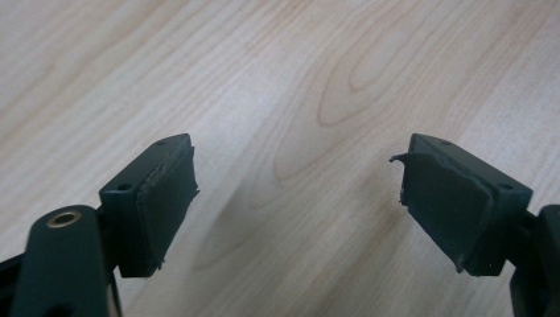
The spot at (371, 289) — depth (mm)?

Around 100 millimeters.

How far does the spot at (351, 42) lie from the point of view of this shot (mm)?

The depth is 135 millimeters.

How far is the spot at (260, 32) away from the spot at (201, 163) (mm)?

Just about 72 millimeters.

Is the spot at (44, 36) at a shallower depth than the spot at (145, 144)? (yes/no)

no

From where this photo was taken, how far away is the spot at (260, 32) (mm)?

The spot at (260, 32) sits about 142 millimeters away.

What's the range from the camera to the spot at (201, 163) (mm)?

Estimated at 122 millimeters.

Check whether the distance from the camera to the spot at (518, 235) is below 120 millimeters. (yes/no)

yes

